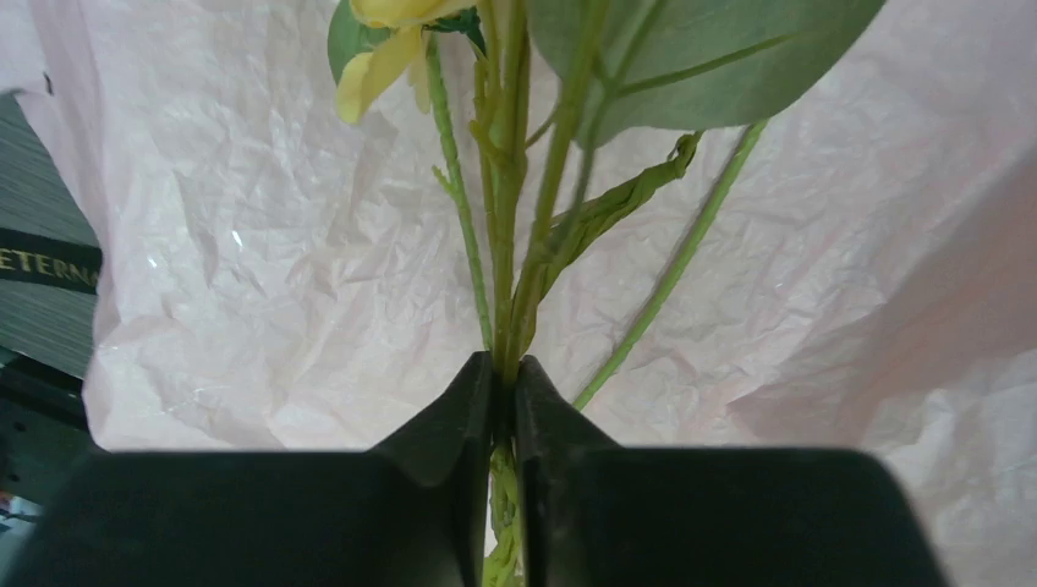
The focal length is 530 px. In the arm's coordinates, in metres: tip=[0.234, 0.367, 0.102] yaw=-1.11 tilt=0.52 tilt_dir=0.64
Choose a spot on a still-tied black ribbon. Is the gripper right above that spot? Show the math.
Still-tied black ribbon: at (44, 262)
Where the gripper would land: (524, 272)
Gap right in the picture ≈ -0.225 m
Gap up in the picture ≈ 0.000 m
Picture right, in the arm's axes = (cos(yaw), sin(yaw)) = (cos(-1.11), sin(-1.11)) = (0.445, -0.896)
Picture up, in the arm's axes = (-sin(yaw), cos(yaw)) = (0.896, 0.445)
Move = gap right · picture right + gap up · picture up = -0.225 · (0.445, -0.896) + 0.000 · (0.896, 0.445) = (-0.100, 0.202) m
Goal = tip + move = (0.234, 0.367) + (-0.100, 0.202) = (0.134, 0.569) m
Distance to move = √((-0.100)² + 0.202²) = 0.225 m
Lined up (within 0.02 m)? 0.225 ≥ 0.02, so no
